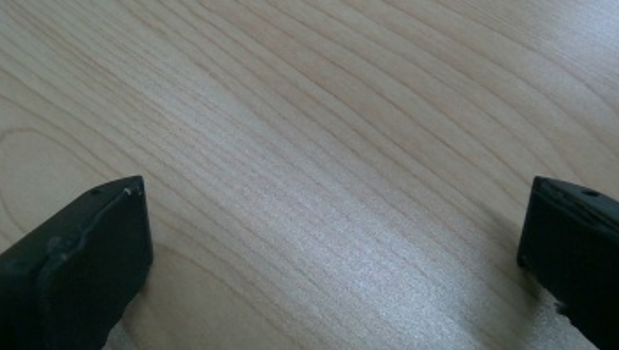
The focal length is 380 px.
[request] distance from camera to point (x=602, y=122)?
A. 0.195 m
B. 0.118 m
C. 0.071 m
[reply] B
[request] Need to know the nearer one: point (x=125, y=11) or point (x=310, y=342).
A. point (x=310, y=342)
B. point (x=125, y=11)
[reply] A
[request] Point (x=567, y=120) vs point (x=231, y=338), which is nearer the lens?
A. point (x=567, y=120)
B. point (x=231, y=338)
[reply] B
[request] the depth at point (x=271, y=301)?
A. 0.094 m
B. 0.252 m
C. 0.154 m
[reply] A
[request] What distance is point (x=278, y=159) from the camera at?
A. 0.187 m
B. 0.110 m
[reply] B
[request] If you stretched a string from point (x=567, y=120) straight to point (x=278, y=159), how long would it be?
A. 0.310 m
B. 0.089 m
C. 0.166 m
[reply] B
